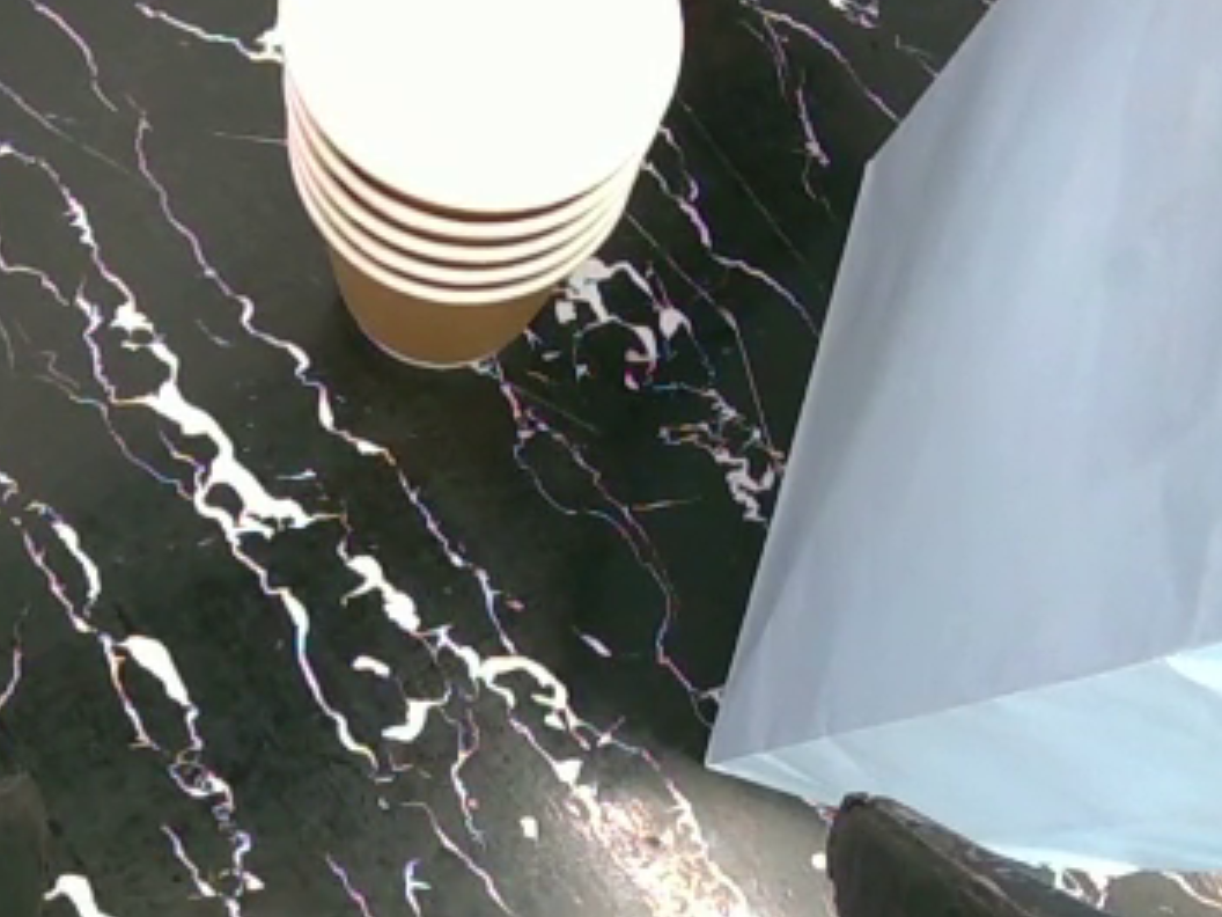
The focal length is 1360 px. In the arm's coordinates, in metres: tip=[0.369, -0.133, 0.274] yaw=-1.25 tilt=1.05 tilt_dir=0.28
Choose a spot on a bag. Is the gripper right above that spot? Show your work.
Bag: pixel (1164, 567)
Going straight down, the gripper lands at: (386, 870)
Gap right in the picture ≈ 0.097 m
Gap up in the picture ≈ 0.036 m
Picture right, in the arm's axes = (cos(yaw), sin(yaw)) = (cos(-1.25), sin(-1.25)) = (0.315, -0.949)
Picture up, in the arm's axes = (-sin(yaw), cos(yaw)) = (0.949, 0.315)
Move = gap right × picture right + gap up × picture up = 0.097 × (0.315, -0.949) + 0.036 × (0.949, 0.315) = (0.065, -0.081) m
Target = tip + move = (0.369, -0.133) + (0.065, -0.081) = (0.434, -0.214) m
Length of the move = √(0.065² + (-0.081)²) = 0.104 m
Lined up (within 0.02 m)? 0.104 ≥ 0.02, so no
